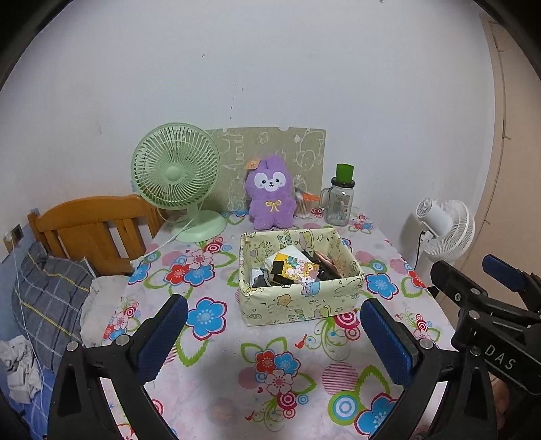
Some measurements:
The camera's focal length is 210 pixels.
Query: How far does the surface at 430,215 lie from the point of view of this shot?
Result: Around 615 mm
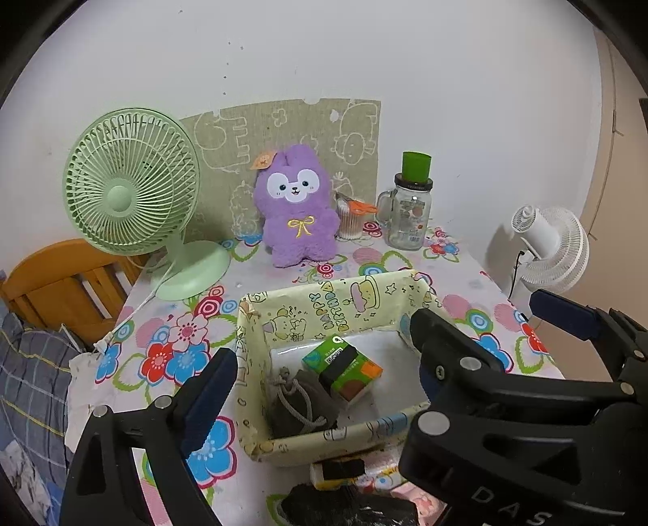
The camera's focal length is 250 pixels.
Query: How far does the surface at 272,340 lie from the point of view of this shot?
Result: Around 282 mm
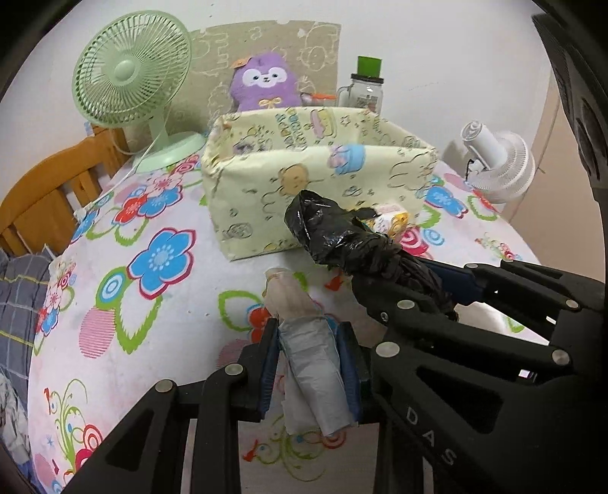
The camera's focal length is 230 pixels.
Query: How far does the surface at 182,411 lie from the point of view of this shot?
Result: Around 63 mm
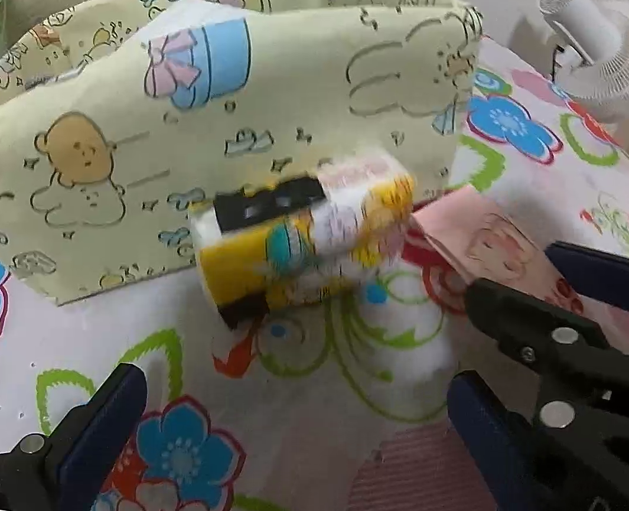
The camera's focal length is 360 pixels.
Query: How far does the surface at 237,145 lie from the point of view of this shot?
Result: Around 103 mm
